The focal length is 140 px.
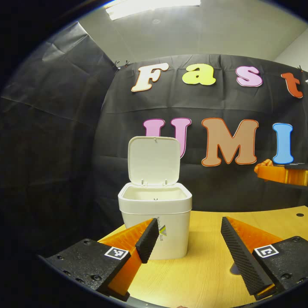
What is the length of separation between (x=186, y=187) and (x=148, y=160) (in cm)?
39.3

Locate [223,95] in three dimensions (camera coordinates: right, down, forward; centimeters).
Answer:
(39.2, -41.2, 66.5)

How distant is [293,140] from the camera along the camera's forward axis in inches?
18.16

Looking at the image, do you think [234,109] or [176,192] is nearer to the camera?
[176,192]

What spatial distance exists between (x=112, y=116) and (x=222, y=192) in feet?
3.131

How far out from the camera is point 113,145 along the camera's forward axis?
931mm

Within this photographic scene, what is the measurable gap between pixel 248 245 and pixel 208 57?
3.736 feet

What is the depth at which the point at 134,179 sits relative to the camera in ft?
1.590

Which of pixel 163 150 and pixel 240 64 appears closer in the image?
pixel 163 150

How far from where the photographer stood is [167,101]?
0.794m

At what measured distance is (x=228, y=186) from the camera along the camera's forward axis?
2.160 feet

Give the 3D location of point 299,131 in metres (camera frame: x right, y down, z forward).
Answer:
(0.839, -0.162, 0.434)

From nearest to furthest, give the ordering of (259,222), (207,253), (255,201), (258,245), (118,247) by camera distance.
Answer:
(258,245), (118,247), (207,253), (259,222), (255,201)

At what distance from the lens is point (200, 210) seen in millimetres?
737

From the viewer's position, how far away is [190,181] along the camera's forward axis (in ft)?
2.431

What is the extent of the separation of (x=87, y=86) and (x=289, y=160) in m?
1.416

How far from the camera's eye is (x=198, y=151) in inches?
28.03
